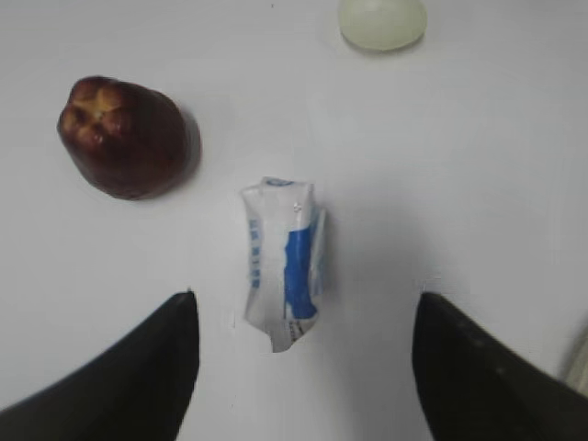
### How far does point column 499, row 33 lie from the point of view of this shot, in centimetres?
30.3

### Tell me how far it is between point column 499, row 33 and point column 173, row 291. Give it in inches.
10.8

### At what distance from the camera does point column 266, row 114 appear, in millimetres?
302

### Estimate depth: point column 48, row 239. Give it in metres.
0.296

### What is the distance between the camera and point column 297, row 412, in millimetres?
280

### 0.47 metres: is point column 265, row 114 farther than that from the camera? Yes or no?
No.

